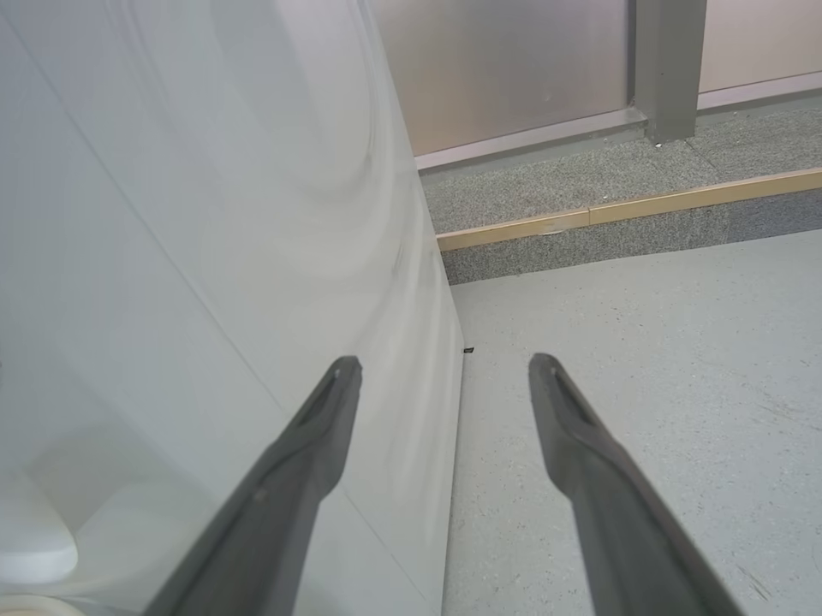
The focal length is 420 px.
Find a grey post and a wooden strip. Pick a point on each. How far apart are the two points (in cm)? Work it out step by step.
Grey post: pixel (677, 58), depth ≈ 81.0 cm
Wooden strip: pixel (548, 223), depth ≈ 78.5 cm
Gap in the image plane ≈ 42.6 cm
Depth gap = 81.0 - 78.5 = 2.5 cm
Total distance = √(gap in the image plane² + depth gap²) = √(42.6² + 2.5²) = 42.7 cm
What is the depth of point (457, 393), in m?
0.61
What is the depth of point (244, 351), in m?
0.19
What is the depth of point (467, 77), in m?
0.94
